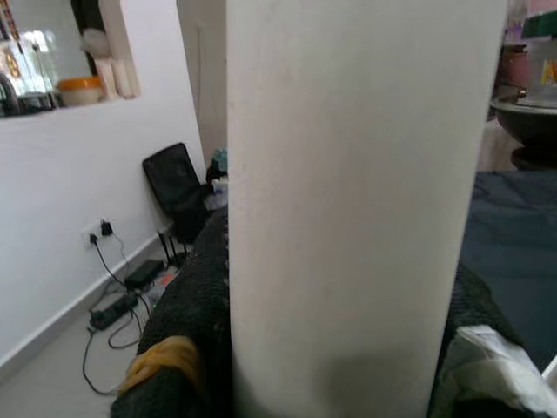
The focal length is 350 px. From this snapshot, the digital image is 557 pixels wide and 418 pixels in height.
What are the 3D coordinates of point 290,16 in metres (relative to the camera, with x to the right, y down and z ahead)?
(0.002, -0.028, 0.053)

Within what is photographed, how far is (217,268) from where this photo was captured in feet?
0.218

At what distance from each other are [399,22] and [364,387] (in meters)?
0.055

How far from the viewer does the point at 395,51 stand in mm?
52

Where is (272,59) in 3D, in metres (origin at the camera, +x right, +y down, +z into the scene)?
(-0.001, -0.023, 0.056)

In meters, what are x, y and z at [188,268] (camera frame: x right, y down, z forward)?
(-0.018, 0.013, 0.070)

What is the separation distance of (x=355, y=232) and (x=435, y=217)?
0.015 m

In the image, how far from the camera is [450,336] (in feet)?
0.201

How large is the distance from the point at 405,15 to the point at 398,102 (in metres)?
0.012

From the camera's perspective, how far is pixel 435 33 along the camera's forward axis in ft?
0.171

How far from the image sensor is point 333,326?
5.4 centimetres

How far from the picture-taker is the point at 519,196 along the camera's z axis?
0.520 meters

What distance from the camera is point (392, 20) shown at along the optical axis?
5.1 centimetres

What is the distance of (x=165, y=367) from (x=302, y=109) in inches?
1.86

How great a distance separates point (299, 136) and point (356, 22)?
18 millimetres

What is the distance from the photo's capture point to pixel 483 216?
466mm

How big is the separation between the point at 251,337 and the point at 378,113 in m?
0.041

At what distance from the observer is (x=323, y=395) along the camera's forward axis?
5.4cm
